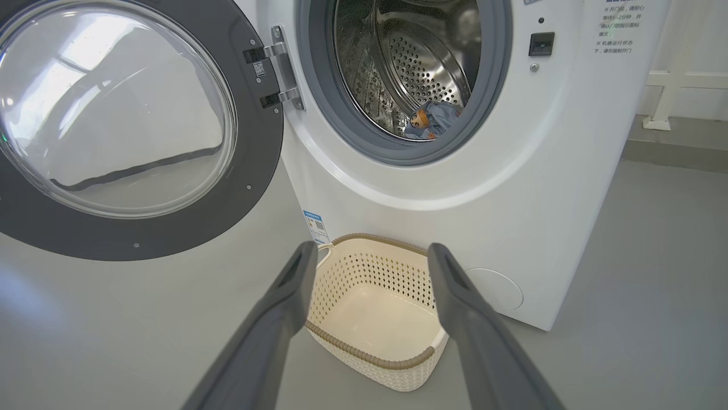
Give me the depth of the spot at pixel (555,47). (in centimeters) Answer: 26.2 centimeters
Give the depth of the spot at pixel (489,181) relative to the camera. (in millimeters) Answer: 377 millimeters
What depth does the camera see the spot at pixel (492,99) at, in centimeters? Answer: 32.7 centimeters
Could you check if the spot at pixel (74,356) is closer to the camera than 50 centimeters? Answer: No
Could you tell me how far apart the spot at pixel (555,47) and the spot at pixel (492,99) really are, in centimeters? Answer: 7.8 centimeters
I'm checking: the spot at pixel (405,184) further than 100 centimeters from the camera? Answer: No
